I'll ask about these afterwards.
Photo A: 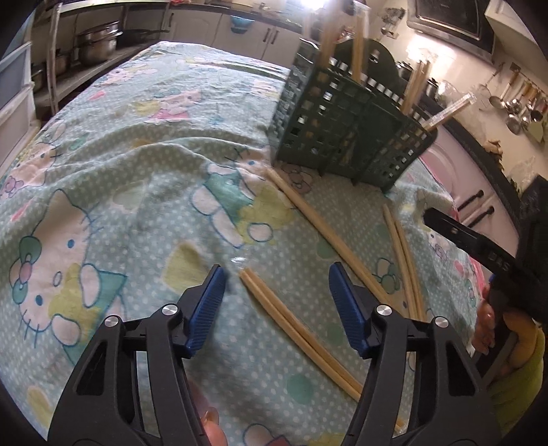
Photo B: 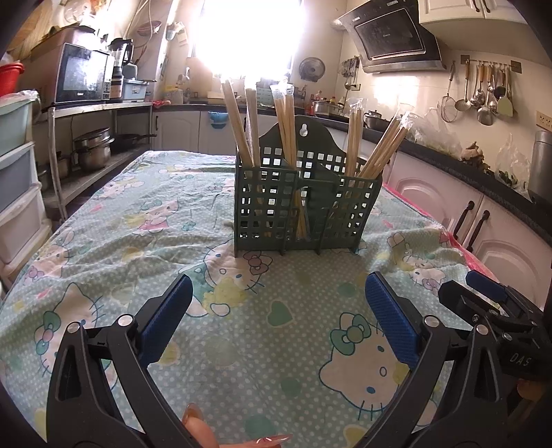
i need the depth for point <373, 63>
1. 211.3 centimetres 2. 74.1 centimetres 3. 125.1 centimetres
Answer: 3
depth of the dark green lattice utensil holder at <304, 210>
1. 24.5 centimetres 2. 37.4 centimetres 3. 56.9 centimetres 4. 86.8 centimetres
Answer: 1
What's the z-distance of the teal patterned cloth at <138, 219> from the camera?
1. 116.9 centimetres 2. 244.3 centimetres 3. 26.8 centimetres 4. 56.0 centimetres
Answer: 3
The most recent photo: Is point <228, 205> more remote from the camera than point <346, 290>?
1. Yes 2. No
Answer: 1
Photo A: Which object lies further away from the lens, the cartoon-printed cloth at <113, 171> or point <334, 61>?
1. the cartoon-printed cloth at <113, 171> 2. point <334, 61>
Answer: 2
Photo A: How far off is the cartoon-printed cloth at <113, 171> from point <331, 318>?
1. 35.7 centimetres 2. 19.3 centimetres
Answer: 2
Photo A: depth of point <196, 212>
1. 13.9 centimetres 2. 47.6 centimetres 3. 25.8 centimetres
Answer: 1
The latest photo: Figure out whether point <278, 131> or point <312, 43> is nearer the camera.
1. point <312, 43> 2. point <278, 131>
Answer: 2
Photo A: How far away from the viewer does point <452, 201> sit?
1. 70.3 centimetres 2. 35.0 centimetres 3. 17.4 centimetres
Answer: 2
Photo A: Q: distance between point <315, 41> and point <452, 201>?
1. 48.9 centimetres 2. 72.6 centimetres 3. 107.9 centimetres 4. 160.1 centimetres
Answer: 4
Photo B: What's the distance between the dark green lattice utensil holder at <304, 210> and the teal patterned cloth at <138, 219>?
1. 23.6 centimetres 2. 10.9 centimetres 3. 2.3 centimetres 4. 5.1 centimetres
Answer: 1
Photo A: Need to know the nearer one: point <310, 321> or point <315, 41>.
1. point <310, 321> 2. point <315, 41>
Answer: 1
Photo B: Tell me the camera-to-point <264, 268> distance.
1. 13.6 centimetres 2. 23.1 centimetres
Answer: 2
